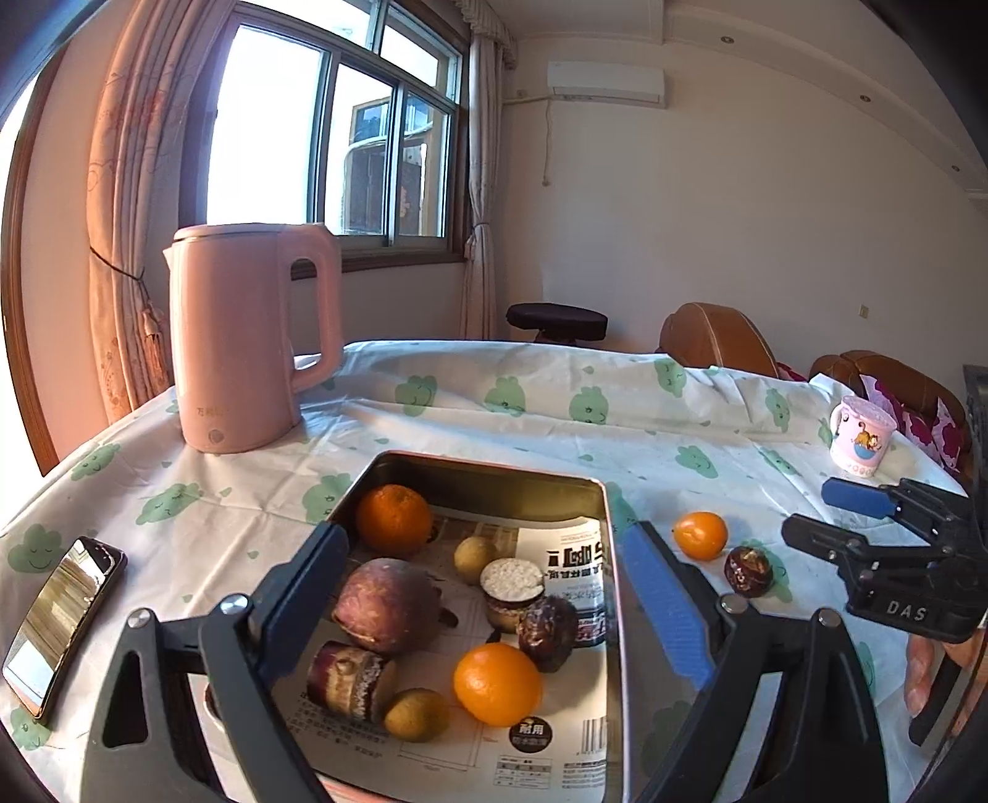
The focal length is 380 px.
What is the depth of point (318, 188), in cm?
113.9
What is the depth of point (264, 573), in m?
0.190
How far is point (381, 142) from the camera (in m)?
1.431
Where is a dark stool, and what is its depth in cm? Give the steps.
Location: (564, 324)
Opposite edges: (506, 318), (606, 328)
Span in pixels = √((606 - 506)² + (328 - 318)²) = 100 px
Physical span ≈ 57.2 cm
Depth = focal length × physical span / span in pixels = 380 × 57.2 / 100 = 217.4 cm
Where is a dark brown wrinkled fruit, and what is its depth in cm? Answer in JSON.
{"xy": [547, 628], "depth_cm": 14.5}
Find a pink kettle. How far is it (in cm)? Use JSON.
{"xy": [238, 380], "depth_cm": 29.6}
